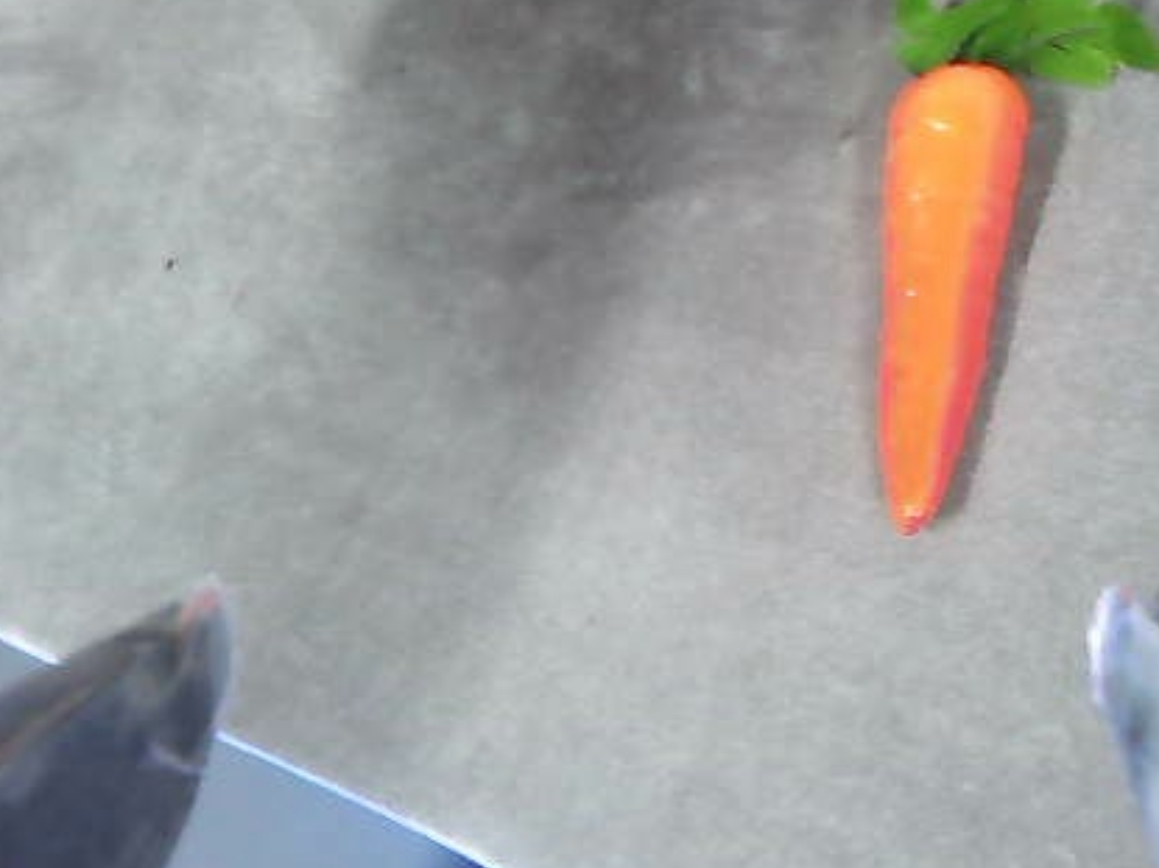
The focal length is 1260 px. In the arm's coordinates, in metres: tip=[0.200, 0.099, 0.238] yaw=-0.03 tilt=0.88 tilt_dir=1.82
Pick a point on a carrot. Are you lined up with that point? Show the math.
Carrot: at (950, 286)
Going straight down, the gripper lands at: (942, 859)
Gap right in the image ≈ 0.019 m
Gap up in the image ≈ 0.152 m
Image right, in the arm's axes = (cos(yaw), sin(yaw)) = (cos(-0.03), sin(-0.03)) = (1.000, -0.030)
Image up, in the arm's axes = (-sin(yaw), cos(yaw)) = (0.030, 1.000)
Move = gap right · image right + gap up · image up = 0.019 · (1.000, -0.030) + 0.152 · (0.030, 1.000) = (0.024, 0.151) m
New position = tip + move = (0.200, 0.099) + (0.024, 0.151) = (0.224, 0.250) m
Length of the move = √(0.024² + 0.151²) = 0.153 m
Lined up (within 0.02 m)? 0.153 ≥ 0.02, so no
